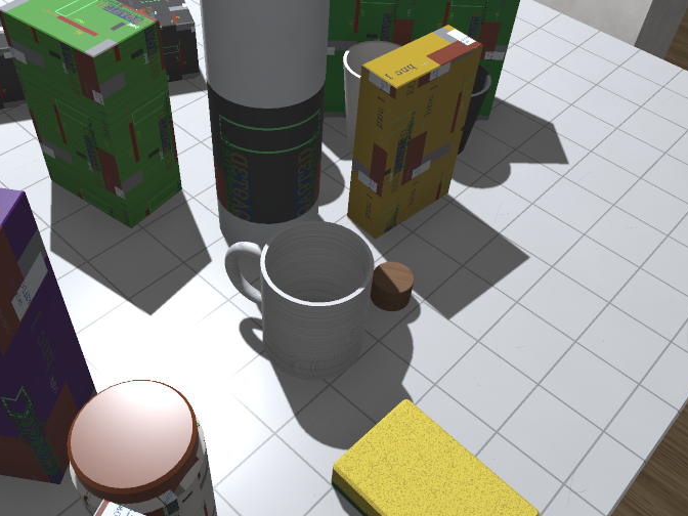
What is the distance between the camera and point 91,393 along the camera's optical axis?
0.503m

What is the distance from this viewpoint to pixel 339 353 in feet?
1.707

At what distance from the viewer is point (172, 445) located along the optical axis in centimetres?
34.8

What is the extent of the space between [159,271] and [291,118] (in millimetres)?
181

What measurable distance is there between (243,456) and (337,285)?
0.150 meters

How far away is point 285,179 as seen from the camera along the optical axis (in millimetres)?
555

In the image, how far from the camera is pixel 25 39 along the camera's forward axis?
53.7cm

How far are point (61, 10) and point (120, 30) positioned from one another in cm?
5.2

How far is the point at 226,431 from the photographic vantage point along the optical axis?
505 millimetres

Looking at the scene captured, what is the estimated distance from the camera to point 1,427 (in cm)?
41.9

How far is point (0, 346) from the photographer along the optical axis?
14.42 inches

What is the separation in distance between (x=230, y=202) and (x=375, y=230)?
0.131m

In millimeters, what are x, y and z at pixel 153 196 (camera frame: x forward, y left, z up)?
(631, 168, 54)

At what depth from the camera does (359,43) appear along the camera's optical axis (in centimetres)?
67.3

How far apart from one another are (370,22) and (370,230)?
200 millimetres

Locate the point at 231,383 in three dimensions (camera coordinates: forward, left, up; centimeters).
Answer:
(53.1, 8.3, -9.3)

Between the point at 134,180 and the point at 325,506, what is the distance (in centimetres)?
30.7

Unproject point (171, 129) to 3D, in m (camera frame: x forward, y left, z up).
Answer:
(0.610, 0.147, 0.109)
